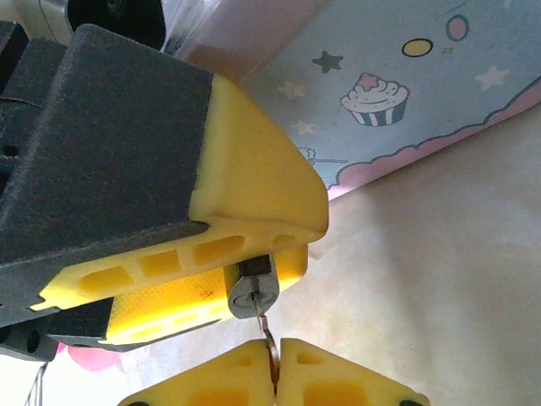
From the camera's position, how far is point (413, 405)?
6.2 cm

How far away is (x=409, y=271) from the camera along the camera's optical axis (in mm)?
111

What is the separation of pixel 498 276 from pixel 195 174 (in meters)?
0.074

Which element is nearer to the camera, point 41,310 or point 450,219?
point 41,310

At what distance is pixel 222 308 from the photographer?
0.115 meters

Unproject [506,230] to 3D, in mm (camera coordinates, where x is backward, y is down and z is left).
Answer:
(-93, 7, -57)

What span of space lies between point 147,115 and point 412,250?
82 millimetres

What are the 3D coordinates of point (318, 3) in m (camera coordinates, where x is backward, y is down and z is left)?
(-0.079, -0.041, -0.010)

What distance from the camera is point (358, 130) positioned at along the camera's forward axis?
4.37 inches

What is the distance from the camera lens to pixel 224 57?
0.093 m

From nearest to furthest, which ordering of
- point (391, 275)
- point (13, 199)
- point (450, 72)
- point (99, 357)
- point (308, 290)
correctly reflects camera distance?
point (13, 199)
point (450, 72)
point (391, 275)
point (308, 290)
point (99, 357)

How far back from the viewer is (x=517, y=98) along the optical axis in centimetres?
9.5

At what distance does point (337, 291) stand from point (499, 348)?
55 mm

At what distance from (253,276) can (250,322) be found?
3.31 inches

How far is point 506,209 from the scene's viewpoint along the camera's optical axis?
9.5cm

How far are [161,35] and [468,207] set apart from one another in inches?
5.06

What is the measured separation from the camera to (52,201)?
2.60 inches

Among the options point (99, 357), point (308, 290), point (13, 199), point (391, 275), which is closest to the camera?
point (13, 199)

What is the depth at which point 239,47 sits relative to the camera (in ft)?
0.296

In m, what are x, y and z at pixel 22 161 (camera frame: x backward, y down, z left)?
(-0.068, -0.007, 0.044)

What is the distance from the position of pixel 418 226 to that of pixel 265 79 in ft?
0.202

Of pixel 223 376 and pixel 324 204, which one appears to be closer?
pixel 223 376

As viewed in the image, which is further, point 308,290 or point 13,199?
point 308,290
